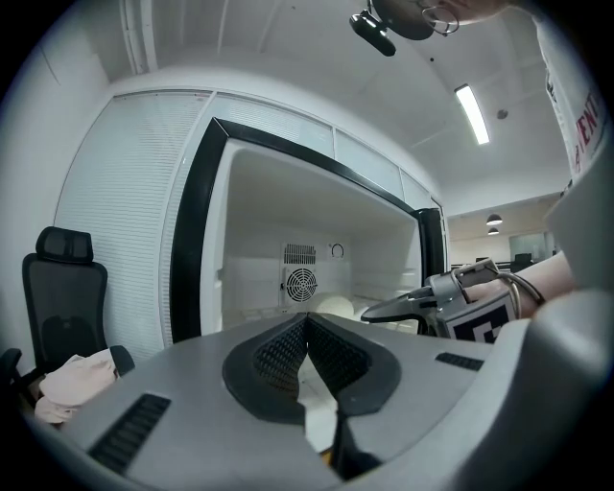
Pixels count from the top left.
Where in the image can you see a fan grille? (299, 285)
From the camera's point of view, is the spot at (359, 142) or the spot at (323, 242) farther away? The spot at (359, 142).
